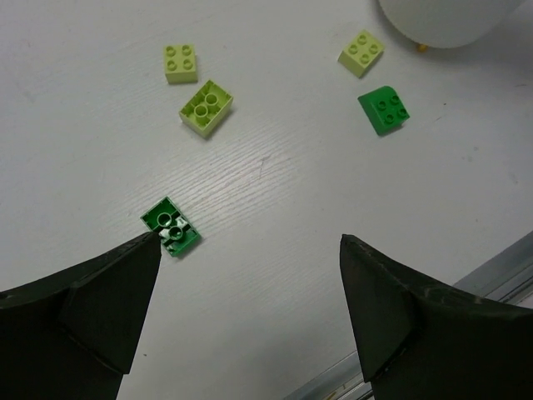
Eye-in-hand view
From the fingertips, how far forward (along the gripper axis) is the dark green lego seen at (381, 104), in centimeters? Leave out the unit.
21.5
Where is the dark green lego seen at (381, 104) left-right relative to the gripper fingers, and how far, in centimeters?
right 13.1
